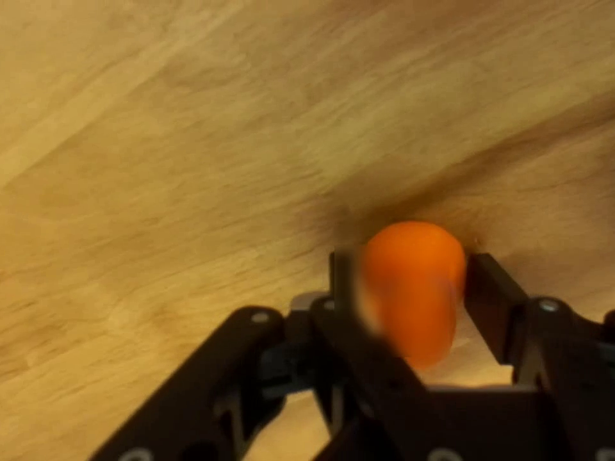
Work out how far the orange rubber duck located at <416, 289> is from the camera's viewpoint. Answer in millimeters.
145mm

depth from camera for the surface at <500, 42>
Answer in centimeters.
13.4cm

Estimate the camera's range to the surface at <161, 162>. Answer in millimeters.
173mm

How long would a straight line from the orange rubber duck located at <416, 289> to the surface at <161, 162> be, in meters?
0.100m

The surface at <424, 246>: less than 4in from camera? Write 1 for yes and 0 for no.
0

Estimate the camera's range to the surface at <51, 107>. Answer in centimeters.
16.9cm

